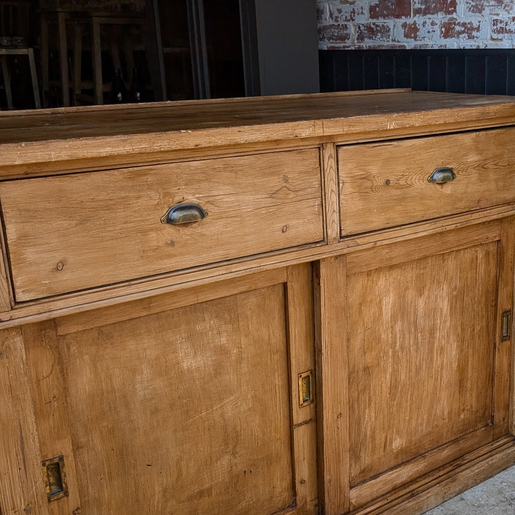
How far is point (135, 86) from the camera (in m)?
2.473
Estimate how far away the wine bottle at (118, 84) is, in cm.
245.5
